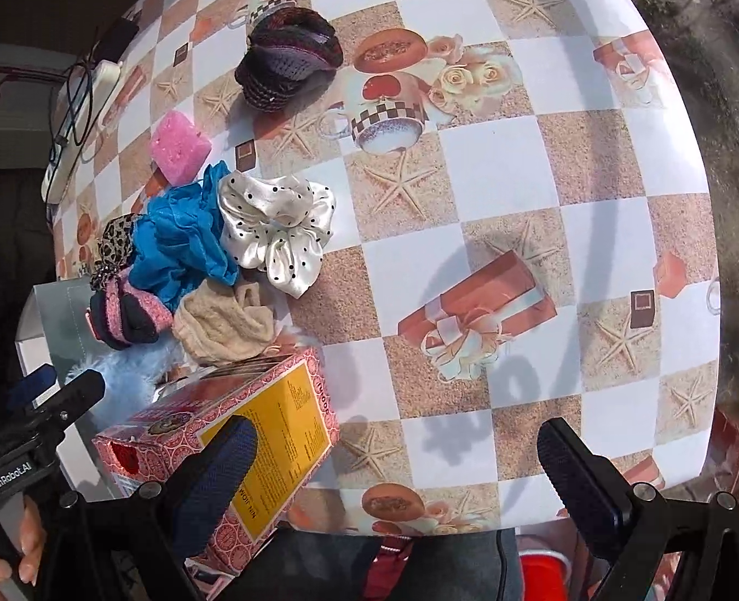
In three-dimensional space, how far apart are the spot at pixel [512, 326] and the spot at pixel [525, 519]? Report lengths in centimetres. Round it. 17 centimetres
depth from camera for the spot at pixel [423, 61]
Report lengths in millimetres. 191 millimetres
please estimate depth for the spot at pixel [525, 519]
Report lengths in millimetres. 213 millimetres
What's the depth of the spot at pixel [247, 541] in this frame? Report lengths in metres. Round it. 0.13 metres
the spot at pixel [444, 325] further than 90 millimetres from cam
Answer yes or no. Yes
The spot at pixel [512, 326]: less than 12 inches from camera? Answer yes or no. Yes
